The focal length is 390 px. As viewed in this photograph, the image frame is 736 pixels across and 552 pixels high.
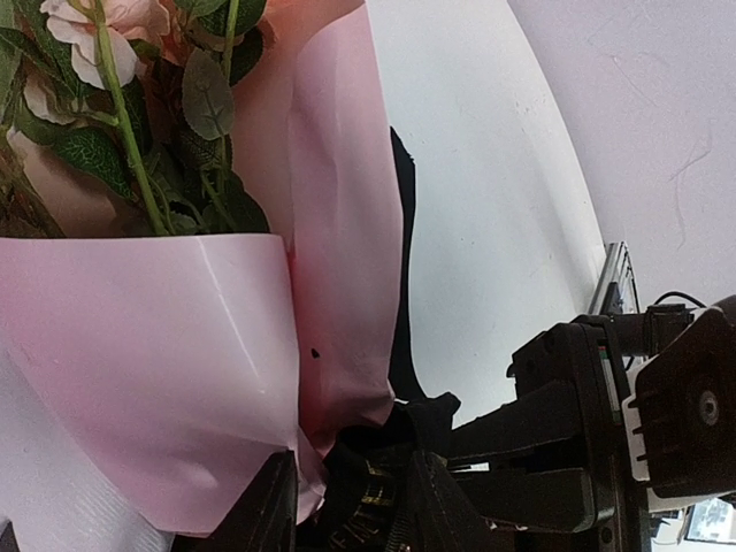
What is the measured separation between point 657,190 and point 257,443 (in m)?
0.656

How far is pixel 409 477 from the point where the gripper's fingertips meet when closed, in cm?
1.4

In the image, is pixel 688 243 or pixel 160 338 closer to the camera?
pixel 160 338

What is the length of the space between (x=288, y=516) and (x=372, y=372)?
48 mm

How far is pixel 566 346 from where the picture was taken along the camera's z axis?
0.121 meters

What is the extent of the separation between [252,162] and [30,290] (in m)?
0.121

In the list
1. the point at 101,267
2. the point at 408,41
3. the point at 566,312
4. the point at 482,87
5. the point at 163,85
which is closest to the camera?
the point at 101,267

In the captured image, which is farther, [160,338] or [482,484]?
[482,484]

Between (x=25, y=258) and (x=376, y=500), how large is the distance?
4.35 inches

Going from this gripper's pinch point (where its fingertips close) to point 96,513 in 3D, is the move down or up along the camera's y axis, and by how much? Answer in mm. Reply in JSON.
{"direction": "down", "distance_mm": 56}

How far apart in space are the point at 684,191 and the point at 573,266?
0.257 metres

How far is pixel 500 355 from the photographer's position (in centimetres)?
32.2

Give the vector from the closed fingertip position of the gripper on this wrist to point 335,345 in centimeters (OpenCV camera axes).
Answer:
(-0.7, -3.1, 1.1)

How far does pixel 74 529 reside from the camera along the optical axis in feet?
0.374

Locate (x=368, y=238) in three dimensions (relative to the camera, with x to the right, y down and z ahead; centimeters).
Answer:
(0.3, -0.8, 10.2)

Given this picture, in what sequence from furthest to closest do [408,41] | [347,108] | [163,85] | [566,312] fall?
[566,312]
[408,41]
[163,85]
[347,108]

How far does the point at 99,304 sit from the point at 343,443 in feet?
0.262

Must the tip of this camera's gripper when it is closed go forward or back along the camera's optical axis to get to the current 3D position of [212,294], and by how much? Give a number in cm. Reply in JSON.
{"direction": "back", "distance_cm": 2.0}

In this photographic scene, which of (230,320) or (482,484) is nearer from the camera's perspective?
(230,320)

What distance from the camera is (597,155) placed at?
0.520m

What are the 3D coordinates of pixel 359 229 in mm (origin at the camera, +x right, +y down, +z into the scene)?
(0, -10, 100)

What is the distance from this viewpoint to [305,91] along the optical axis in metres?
0.090

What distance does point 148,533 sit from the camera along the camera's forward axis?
135 mm

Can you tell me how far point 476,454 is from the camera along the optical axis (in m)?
0.104

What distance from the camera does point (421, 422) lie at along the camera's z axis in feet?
0.368

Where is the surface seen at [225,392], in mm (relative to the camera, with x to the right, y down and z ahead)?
(-29, 27, 80)

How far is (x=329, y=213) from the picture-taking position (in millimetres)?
97
